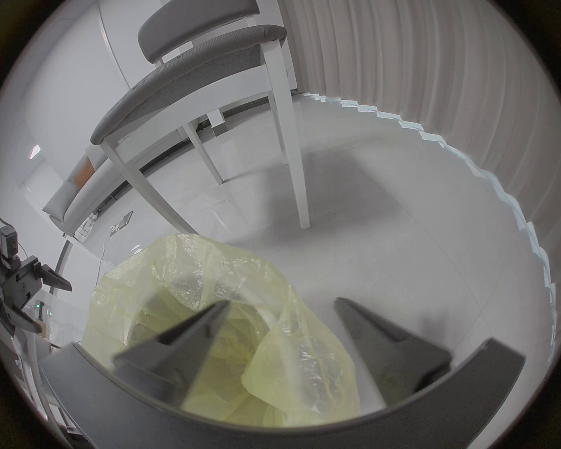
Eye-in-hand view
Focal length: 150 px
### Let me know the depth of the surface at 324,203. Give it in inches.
19.0 inches

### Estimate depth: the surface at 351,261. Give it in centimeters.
35.4 centimeters

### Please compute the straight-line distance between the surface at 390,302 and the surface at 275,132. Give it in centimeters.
108.5 centimeters

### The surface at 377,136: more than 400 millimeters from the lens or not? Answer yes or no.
Yes

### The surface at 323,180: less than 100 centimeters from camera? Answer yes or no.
Yes

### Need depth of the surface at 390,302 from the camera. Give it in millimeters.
273 millimeters

